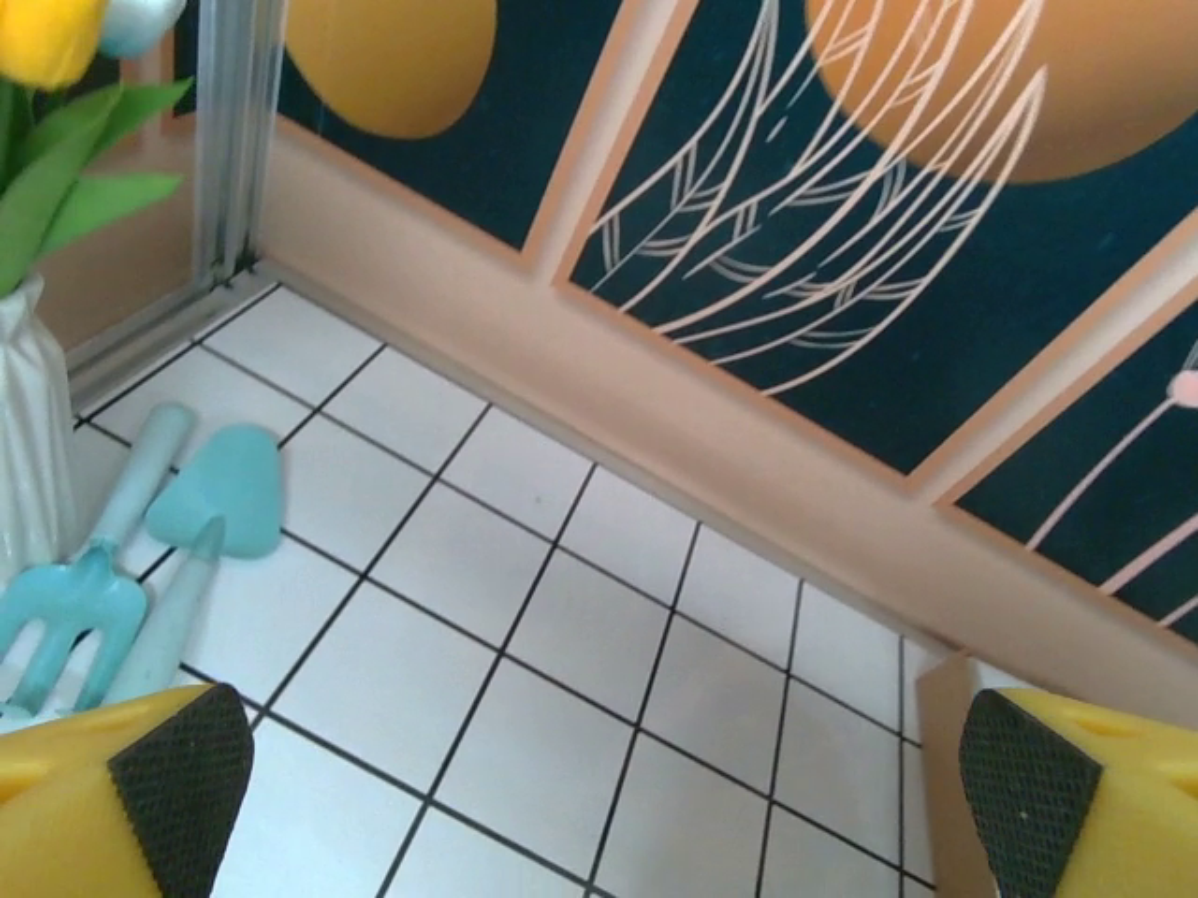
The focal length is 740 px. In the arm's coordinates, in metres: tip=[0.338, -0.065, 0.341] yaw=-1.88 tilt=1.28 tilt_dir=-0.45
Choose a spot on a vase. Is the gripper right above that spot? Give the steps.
Vase: pixel (40, 513)
Spot straight below the gripper: below the picture
Offset right in the picture ≈ -0.172 m
Offset up in the picture ≈ 0.189 m
Picture right, in the arm's axes = (cos(yaw), sin(yaw)) = (cos(-1.88), sin(-1.88)) = (-0.304, -0.953)
Picture up, in the arm's axes = (-sin(yaw), cos(yaw)) = (0.953, -0.304)
Move = offset right × picture right + offset up × picture up = -0.172 × (-0.304, -0.953) + 0.189 × (0.953, -0.304) = (0.232, 0.106) m
Target = tip + move = (0.338, -0.065) + (0.232, 0.106) = (0.570, 0.041) m
Distance to move = √(0.232² + 0.106²) = 0.255 m
Lined up (within 0.02 m)? 0.255 ≥ 0.02, so no
